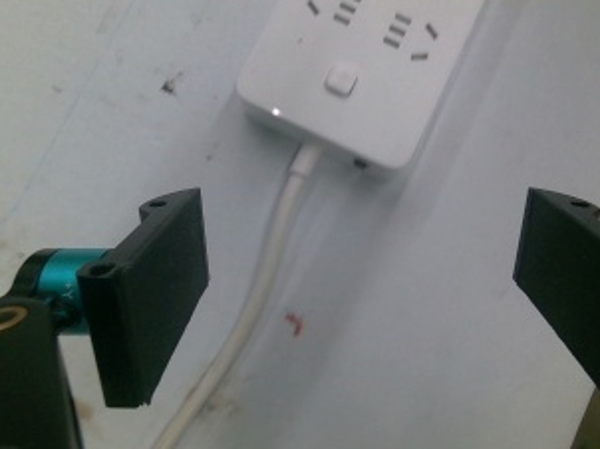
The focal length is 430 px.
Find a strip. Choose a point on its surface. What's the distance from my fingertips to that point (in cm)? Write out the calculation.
Where the fingertips would meet: at (360, 239), depth ~ 11.4 cm
Strip: at (370, 52), depth ~ 19.5 cm
Forward = object depth - fingertip depth = 19.5 - 11.4 = 8.1 cm
Right of the fingertips ~ 1.1 cm
Down from the fingertips ~ -7.9 cm
Straight-line distance = sqrt(forward**2 + right**2 + down**2) = sqrt(8.1**2 + 1.1**2 + (-7.9)**2) = 11.4 cm
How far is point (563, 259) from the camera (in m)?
0.094
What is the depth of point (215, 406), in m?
0.206
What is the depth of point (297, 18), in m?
0.196
